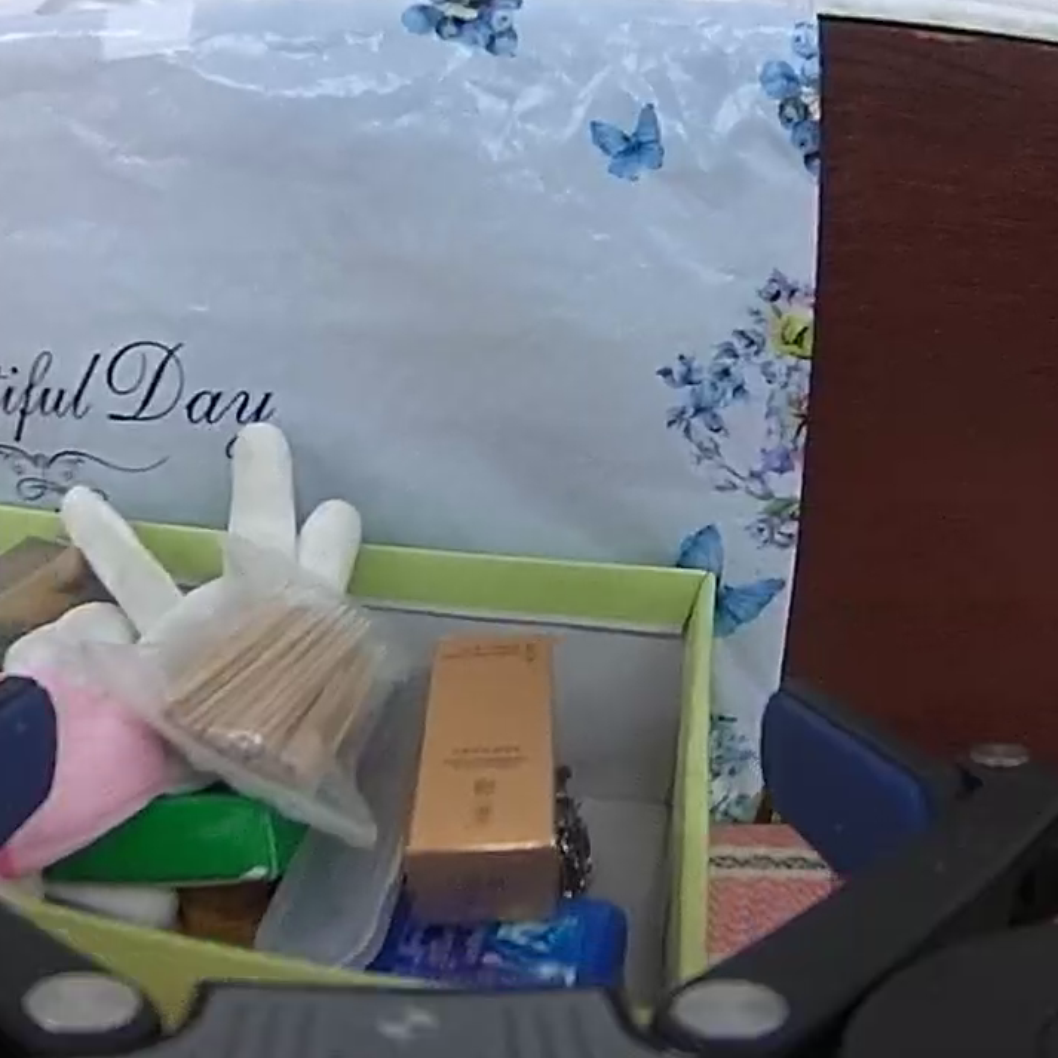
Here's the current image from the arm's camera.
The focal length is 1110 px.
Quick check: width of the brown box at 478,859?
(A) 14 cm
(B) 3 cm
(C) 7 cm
(B)
